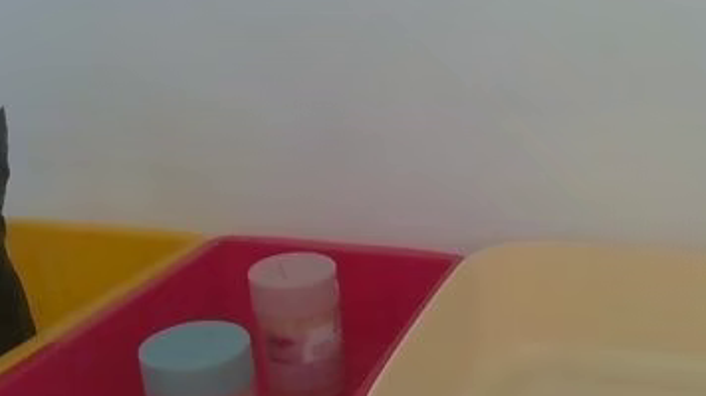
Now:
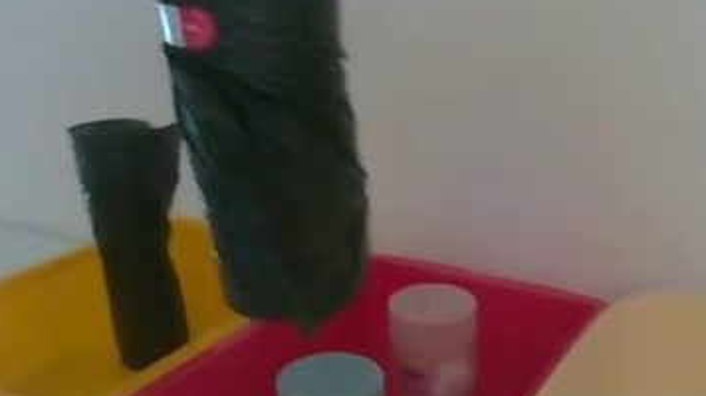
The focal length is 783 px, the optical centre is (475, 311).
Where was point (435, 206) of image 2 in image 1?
[286, 180]
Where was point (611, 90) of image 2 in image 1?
[447, 50]
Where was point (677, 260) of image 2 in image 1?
[525, 210]
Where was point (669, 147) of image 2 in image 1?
[507, 102]
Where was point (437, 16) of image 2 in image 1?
out of view
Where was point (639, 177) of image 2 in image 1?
[482, 133]
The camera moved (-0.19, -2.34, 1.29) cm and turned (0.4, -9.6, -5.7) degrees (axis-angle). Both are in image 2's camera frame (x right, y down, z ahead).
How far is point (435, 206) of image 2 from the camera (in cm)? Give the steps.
Same point in image 1: (286, 180)
Lens distortion: small
Corrected for the turn = (286, 180) rotated by (-0.4, 9.6, 5.7) degrees = (434, 177)
Shift in y = 177 − 206 = -29 px
Pixels from centre = 177 − 311 = -134 px
Depth = (focal length × move down − pixels from centre × move ahead) / shift = (783 × (-2.34) − (-134) × 1.29) / (-29) = (-1832.22 − (-172.86)) / (-29) = -1659.36 / (-29) = 57.2 cm
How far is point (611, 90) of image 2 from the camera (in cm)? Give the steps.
Same point in image 1: (447, 50)
Lens distortion: small
Corrected for the turn = (447, 50) rotated by (-0.4, 9.6, 5.7) degrees = (605, 58)
Shift in y = 58 − 90 = -32 px
Pixels from centre = 58 − 311 = -253 px
Depth = (focal length × move down − pixels from centre × move ahead) / shift = (783 × (-2.34) − (-253) × 1.29) / (-32) = (-1832.22 − (-326.37)) / (-32) = -1505.85 / (-32) = 47.1 cm
